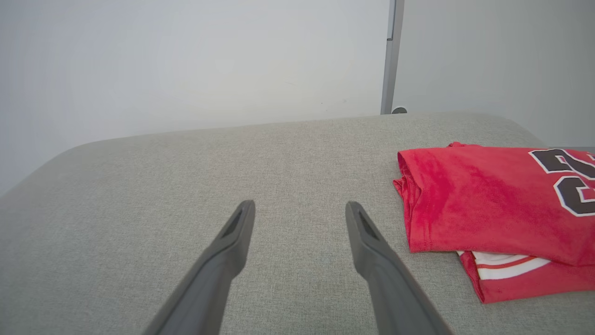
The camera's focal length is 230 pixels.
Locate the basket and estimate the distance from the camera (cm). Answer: no basket in this image
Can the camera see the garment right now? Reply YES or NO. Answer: YES
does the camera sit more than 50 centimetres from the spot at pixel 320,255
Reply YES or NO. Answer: NO
